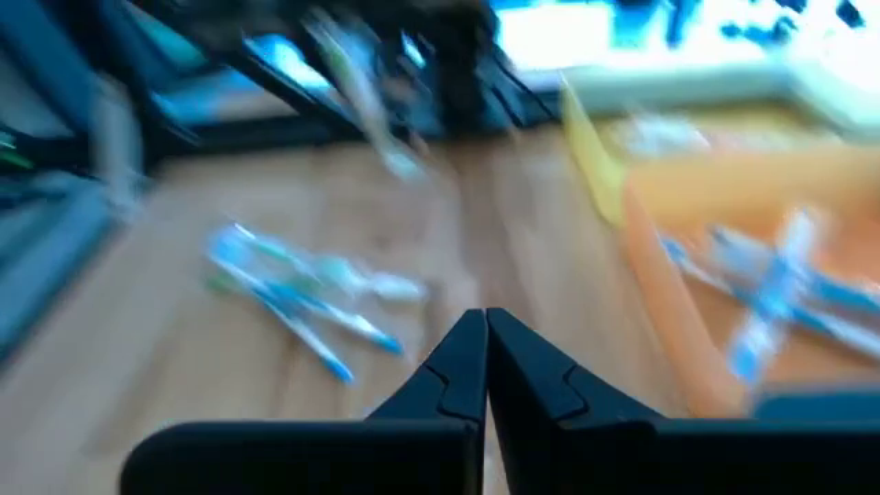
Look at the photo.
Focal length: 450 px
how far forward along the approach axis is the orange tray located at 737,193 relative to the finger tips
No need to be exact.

0.25 m.

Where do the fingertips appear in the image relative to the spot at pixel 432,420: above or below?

Above.

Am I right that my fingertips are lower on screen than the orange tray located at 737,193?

Yes.

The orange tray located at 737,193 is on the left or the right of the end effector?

Right.

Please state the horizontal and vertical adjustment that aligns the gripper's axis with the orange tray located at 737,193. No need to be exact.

Right 0.22 m, then down 0.03 m.

